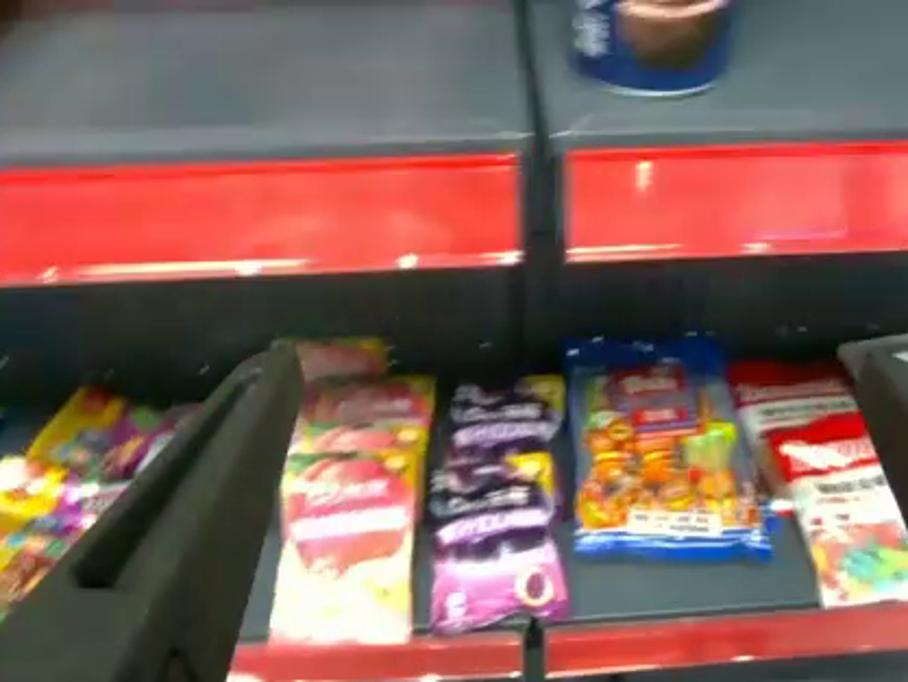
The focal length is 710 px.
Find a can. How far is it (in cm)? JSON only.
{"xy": [649, 42], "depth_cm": 26.5}
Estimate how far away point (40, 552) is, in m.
0.592
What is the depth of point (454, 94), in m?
0.279
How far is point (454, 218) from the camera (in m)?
0.257
